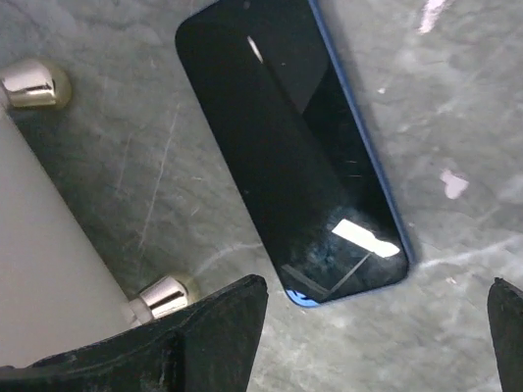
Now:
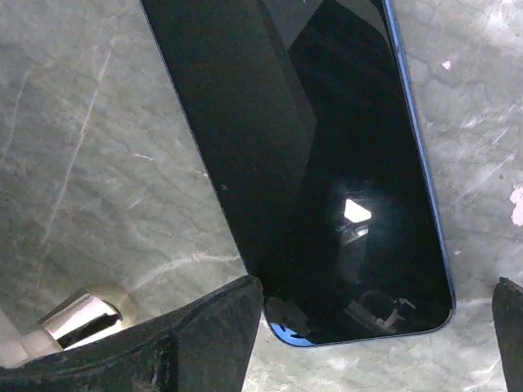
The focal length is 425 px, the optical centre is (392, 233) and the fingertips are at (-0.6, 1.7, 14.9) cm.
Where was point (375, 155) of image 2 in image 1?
[340, 158]
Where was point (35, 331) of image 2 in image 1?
[136, 299]
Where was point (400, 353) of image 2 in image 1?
[383, 310]
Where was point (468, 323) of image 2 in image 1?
[429, 281]
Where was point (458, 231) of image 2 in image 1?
[409, 208]
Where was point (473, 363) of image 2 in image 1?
[439, 315]
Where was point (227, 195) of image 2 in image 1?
[248, 197]
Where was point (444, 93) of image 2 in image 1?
[383, 110]
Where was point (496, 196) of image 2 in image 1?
[431, 178]
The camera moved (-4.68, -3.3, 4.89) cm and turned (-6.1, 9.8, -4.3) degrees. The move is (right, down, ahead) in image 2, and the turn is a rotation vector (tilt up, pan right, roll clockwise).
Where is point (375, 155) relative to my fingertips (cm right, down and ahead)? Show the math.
Same point in image 1: (340, 158)
Lens distortion: small
With the camera's turn undone = (340, 158) rotated by (6.1, -9.8, 4.3) degrees = (270, 100)
Shift in x = 270 - 375 = -105 px
Pixels from centre = 270 - 392 = -122 px
Depth = (focal length × move right - pixels from centre × move ahead) / shift = (425 × (-4.68) - (-122) × 4.89) / (-105) = (-1989 - (-596.58)) / (-105) = -1392.42 / (-105) = 13.3 cm
Right of the camera = (x - centre x) × depth / focal length = (375 - 392) × 13.3 / 425 = -0.5 cm
Down from the camera = (y - centre y) × depth / focal length = (155 - 233) × 13.3 / 425 = -2.4 cm
Offset = (right, down, depth) - fingertips = (-0.5, -2.4, 13.3) - (-0.6, 1.7, 14.9) = (0.1, -4.1, -1.6) cm
Between the fingers? no
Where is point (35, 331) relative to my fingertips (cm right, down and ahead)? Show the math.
Same point in image 1: (136, 299)
Lens distortion: small
With the camera's turn undone = (136, 299) rotated by (6.1, -9.8, 4.3) degrees = (24, 234)
Shift in y = 234 - 331 = -97 px
Pixels from centre = 234 - 233 = 1 px
Depth = (focal length × move down - pixels from centre × move ahead) / shift = (425 × (-3.3) - 1 × 4.89) / (-97) = (-1402.5 - 4.89) / (-97) = -1407.39 / (-97) = 14.5 cm
Right of the camera ≈ -12.4 cm
Down from the camera ≈ 3.4 cm
Offset = (right, down, depth) - fingertips = (-12.4, 3.4, 14.5) - (-0.6, 1.7, 14.9) = (-11.8, 1.7, -0.4) cm
Between the fingers? no
